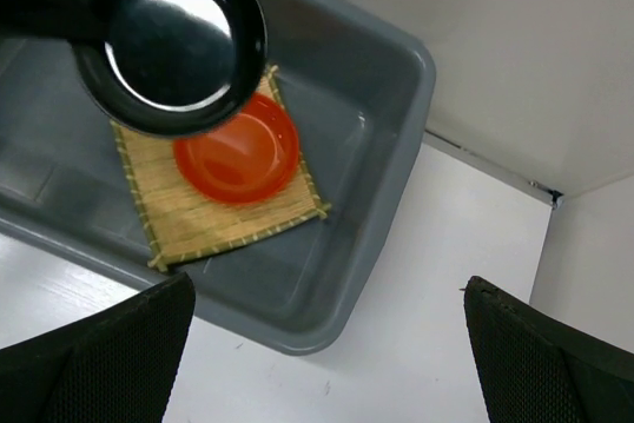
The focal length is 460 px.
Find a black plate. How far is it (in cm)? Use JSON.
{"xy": [179, 63], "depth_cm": 37.5}
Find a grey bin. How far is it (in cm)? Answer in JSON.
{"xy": [41, 174], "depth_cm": 53.2}
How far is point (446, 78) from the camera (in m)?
0.585
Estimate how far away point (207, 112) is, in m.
0.373
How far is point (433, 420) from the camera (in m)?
0.587
